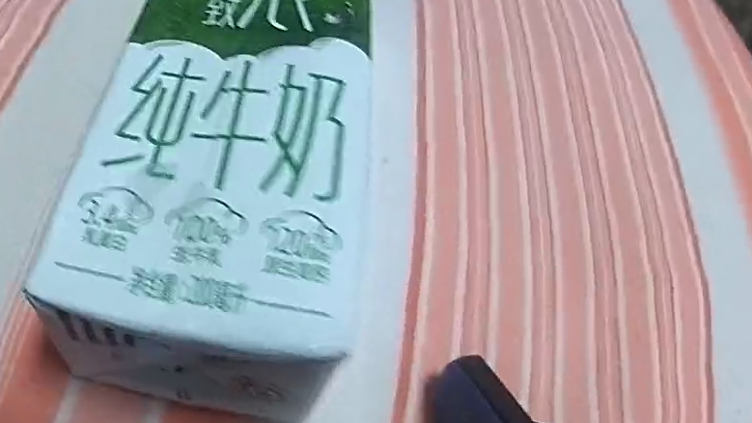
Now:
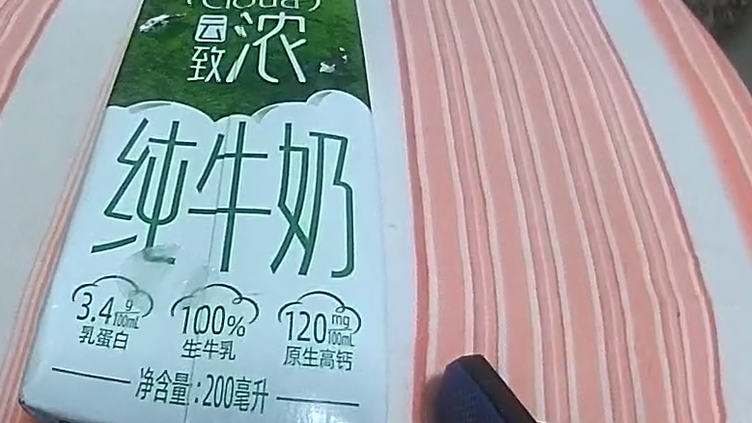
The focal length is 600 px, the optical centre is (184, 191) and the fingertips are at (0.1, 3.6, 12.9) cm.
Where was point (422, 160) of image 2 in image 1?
[430, 121]
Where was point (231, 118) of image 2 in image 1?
[238, 57]
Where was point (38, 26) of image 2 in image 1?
out of view
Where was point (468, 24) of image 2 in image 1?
out of view
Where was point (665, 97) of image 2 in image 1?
[678, 78]
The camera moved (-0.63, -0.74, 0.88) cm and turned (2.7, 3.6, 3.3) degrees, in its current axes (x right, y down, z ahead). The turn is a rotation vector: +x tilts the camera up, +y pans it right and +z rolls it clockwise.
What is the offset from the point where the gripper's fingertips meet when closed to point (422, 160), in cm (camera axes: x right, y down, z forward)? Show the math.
In image 1: (430, 121)
Lens distortion: noticeable, but triangulation still works here
With the camera's turn undone = (430, 121) rotated by (-2.7, -3.6, -3.3) degrees = (383, 138)
Shift in x = 383 − 422 = -39 px
Pixels from centre = 383 − 184 = 199 px
Depth = (focal length × move right − pixels from centre × move ahead) ÷ shift = (600 × (-0.63) − 199 × 0.88) ÷ (-39) = (-378 − 175.12) ÷ (-39) = -553.12 ÷ (-39) = 14.2 cm
Right of the camera ≈ 6.0 cm
Down from the camera ≈ -0.8 cm
Offset = (right, down, depth) − fingertips = (6.0, -0.8, 14.2) − (0.1, 3.6, 12.9) = (5.9, -4.4, 1.3) cm
Is that point where the fingertips would close? no
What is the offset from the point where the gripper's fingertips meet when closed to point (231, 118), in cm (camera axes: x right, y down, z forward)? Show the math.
In image 1: (238, 57)
Lens distortion: small
With the camera's turn undone = (238, 57) rotated by (-2.7, -3.6, -3.3) degrees = (193, 85)
Shift in x = 193 − 231 = -38 px
Pixels from centre = 193 − 184 = 9 px
Depth = (focal length × move right − pixels from centre × move ahead) ÷ shift = (600 × (-0.63) − 9 × 0.88) ÷ (-38) = (-378 − 7.92) ÷ (-38) = -385.92 ÷ (-38) = 10.2 cm
Right of the camera = (x − centre x) × depth ÷ focal length = (231 − 184) × 10.2 ÷ 600 = 0.8 cm
Down from the camera = (y − centre y) × depth ÷ focal length = (118 − 191) × 10.2 ÷ 600 = -1.2 cm
Offset = (right, down, depth) − fingertips = (0.8, -1.2, 10.2) − (0.1, 3.6, 12.9) = (0.7, -4.8, -2.7) cm
Is that point where the fingertips would close? no
